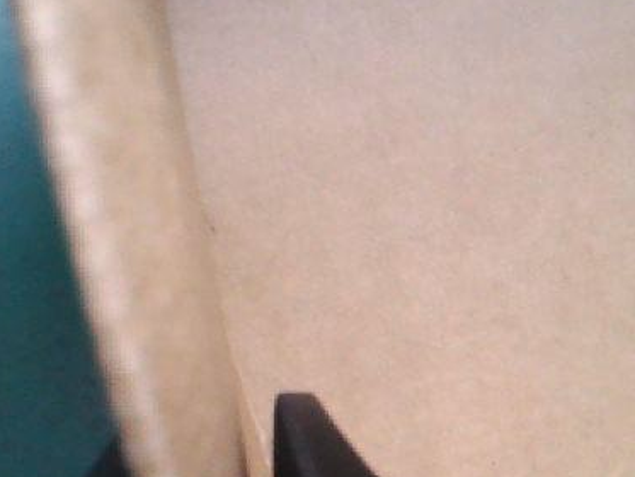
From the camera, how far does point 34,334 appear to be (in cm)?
19.2

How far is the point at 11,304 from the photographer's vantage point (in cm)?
18.9

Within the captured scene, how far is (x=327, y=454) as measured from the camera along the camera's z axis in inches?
3.85

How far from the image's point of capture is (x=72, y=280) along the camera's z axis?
7.54 inches

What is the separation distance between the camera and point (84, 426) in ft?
0.652

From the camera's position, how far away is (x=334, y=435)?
0.103 metres

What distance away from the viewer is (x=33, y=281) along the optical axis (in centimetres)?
18.9

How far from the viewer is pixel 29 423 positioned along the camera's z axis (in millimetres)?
195
